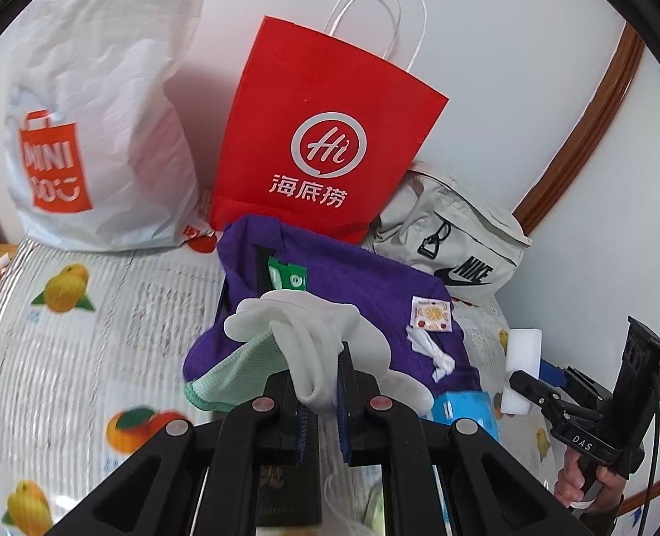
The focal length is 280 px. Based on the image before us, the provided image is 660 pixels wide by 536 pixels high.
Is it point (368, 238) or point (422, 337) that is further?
point (368, 238)

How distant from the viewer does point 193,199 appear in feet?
0.988

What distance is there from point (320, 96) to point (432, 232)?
26.0cm

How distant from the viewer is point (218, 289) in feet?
0.967

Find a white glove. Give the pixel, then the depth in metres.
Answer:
(310, 336), 0.103 metres

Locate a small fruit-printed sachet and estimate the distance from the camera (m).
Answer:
(433, 313), 0.395 m

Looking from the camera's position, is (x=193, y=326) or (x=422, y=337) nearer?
(x=193, y=326)

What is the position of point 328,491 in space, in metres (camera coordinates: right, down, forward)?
(0.001, 0.206, 0.197)

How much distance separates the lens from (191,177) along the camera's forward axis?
0.279m

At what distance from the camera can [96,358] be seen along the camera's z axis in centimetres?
17.9

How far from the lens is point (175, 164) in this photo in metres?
0.235

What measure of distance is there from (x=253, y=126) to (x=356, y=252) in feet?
0.721

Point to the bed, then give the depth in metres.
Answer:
(98, 327), 0.196 metres

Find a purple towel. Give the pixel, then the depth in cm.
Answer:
(360, 291), 38.6 cm

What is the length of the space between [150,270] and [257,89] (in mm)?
224

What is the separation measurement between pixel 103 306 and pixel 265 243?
210mm

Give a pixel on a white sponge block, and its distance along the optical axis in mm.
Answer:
(523, 363), 201 mm

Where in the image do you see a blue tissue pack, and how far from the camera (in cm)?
(460, 411), 25.1 cm

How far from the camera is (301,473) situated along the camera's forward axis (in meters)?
0.152

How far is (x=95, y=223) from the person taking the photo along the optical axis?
19.2cm

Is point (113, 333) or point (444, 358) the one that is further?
point (444, 358)

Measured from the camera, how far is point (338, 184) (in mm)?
332

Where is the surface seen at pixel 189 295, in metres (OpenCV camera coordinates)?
(-0.152, 0.029, 0.272)
